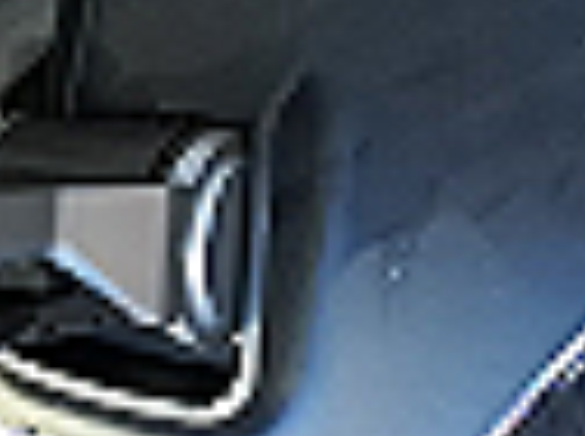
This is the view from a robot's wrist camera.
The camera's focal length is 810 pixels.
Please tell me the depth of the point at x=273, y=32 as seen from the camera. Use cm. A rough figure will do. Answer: 54 centimeters
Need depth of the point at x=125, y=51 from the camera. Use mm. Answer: 576 millimeters
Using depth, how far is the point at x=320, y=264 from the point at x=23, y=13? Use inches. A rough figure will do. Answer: 12 inches
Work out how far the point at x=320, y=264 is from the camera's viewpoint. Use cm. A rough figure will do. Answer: 49 centimeters
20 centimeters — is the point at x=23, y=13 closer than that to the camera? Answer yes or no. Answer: No
